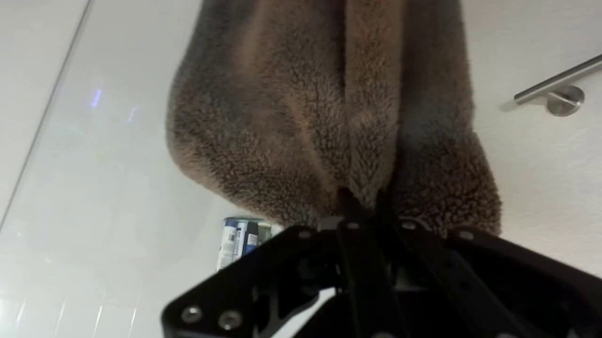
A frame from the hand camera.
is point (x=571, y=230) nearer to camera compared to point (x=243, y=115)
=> No
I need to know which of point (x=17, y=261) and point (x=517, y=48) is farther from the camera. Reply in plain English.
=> I think point (x=17, y=261).
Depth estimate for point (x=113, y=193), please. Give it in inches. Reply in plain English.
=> Maybe 31.3 inches.
